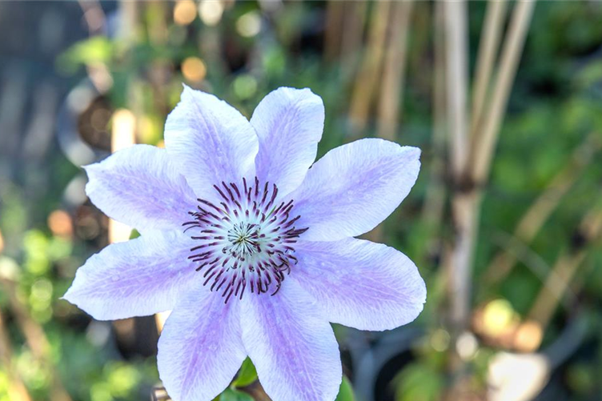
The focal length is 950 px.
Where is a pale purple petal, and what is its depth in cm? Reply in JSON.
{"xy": [293, 353], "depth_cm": 38.1}
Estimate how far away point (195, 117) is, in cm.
38.4
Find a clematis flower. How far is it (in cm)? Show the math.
Pixel: (254, 246)
Endpoints: (90, 198), (420, 278)
Span in the image = √((420 − 90)² + (278 − 198)²) = 340 px
Physical span ≈ 13.8 cm
Distance = focal length × physical span ÷ span in the image = 950 × 13.8 ÷ 340 = 38.6 cm
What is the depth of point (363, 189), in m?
0.377
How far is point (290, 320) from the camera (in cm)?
38.9
